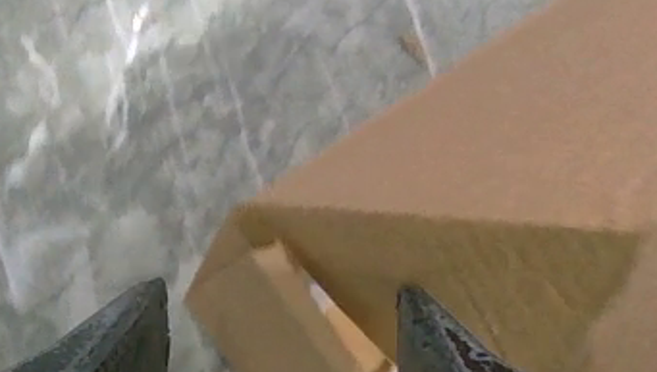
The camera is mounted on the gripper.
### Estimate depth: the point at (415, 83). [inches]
Estimated at 11 inches.

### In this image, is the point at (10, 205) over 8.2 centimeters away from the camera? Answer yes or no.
yes

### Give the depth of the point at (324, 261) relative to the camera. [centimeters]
That's 16 centimeters.

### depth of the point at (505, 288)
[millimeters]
Roughly 123 millimeters from the viewpoint.

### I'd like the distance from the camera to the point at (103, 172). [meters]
Its depth is about 0.21 meters.

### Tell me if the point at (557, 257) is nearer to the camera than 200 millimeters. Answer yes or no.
yes

